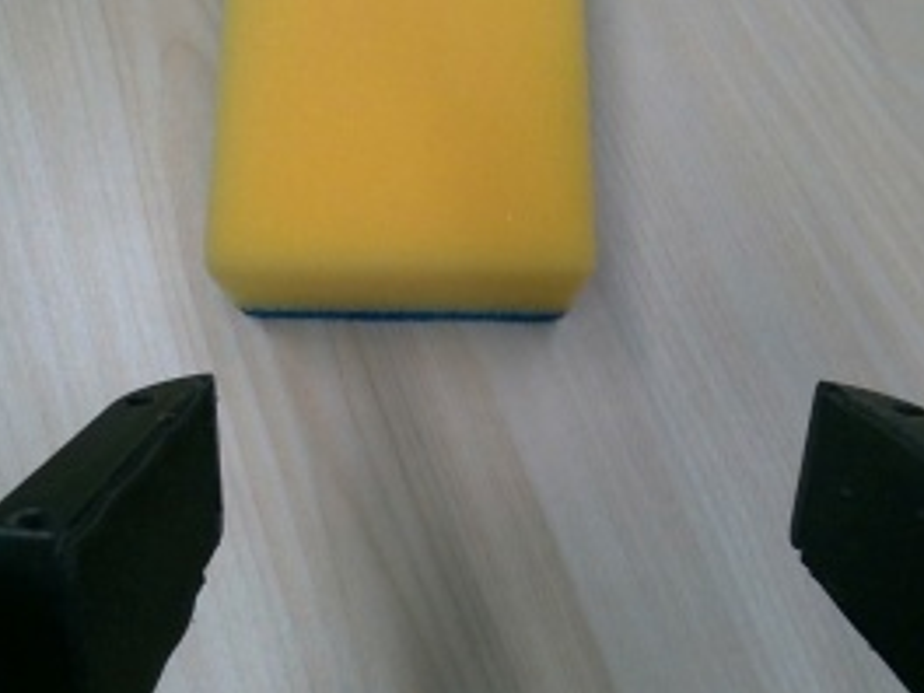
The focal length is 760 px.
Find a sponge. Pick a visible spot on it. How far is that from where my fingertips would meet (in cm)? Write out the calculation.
Where the fingertips would meet: pixel (492, 404), depth ≈ 11.2 cm
Sponge: pixel (404, 113), depth ≈ 14.0 cm
Forward = object depth − fingertip depth = 14.0 − 11.2 = 2.8 cm
Right of the fingertips ≈ -1.4 cm
Down from the fingertips ≈ -5.2 cm
Total distance = √(forward² + right² + down²) = √(2.8² + (-1.4)² + (-5.2)²) = 6.1 cm
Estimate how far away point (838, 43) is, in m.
0.183
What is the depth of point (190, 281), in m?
0.167
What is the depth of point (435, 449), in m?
0.161
